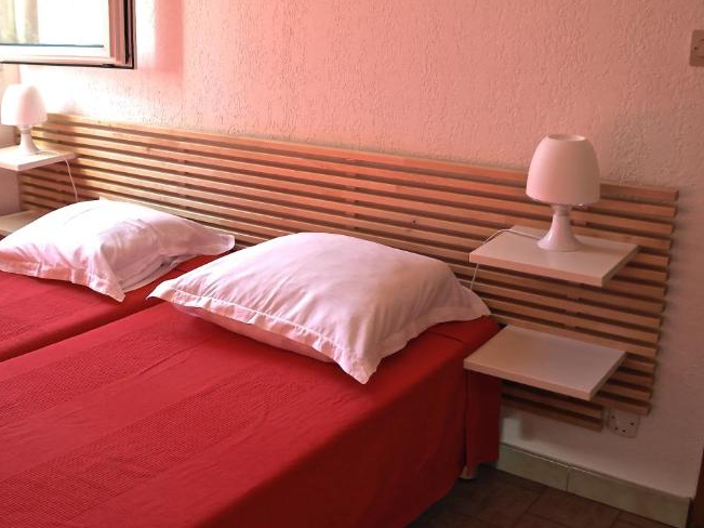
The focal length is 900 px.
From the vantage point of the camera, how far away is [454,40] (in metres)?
2.55

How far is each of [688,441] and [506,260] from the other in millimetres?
720

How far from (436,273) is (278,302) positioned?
0.45 metres

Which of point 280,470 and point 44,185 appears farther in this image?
point 44,185

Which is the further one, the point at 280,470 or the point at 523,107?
the point at 523,107

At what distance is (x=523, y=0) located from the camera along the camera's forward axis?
2.43 metres

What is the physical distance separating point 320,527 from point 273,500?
0.19 m

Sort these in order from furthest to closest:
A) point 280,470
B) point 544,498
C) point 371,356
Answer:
1. point 544,498
2. point 371,356
3. point 280,470

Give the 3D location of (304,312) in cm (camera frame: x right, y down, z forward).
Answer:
(-12, 12, 230)

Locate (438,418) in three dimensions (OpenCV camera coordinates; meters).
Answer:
(0.22, 0.39, 2.35)

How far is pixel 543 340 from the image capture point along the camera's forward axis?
2.54 meters

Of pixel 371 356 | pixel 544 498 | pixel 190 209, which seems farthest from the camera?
pixel 190 209

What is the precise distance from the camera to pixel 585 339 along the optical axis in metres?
2.51

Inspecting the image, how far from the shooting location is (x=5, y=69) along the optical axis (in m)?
3.48

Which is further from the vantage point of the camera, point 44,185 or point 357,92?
point 44,185

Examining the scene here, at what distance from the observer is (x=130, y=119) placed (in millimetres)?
3302

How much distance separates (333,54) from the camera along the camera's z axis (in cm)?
277

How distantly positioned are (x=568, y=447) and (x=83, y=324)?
1426 millimetres

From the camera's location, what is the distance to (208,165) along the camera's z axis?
3.09 metres

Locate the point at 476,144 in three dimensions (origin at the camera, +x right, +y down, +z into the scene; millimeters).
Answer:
(351, -340, 2585)

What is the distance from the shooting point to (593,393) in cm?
222

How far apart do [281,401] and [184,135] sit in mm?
1342

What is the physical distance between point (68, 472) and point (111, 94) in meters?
1.88
